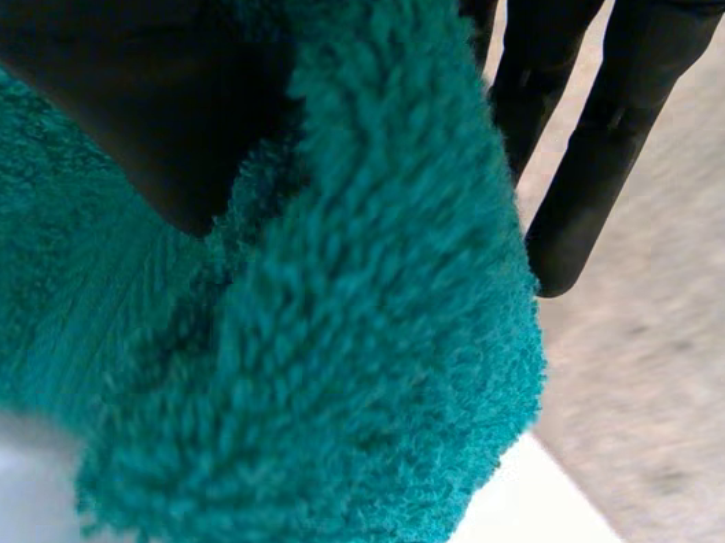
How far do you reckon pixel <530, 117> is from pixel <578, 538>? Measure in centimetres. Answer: Roughly 38.4 centimetres in a straight line.
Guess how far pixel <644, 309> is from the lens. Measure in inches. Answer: Estimated at 20.1 inches.
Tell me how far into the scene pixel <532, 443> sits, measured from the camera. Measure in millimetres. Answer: Depth: 518 millimetres.
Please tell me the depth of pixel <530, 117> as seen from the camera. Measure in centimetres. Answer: Around 13.7 centimetres.
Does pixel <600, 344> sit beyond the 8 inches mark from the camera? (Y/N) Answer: Y
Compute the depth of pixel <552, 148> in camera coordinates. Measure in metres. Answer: Maybe 0.585 metres.
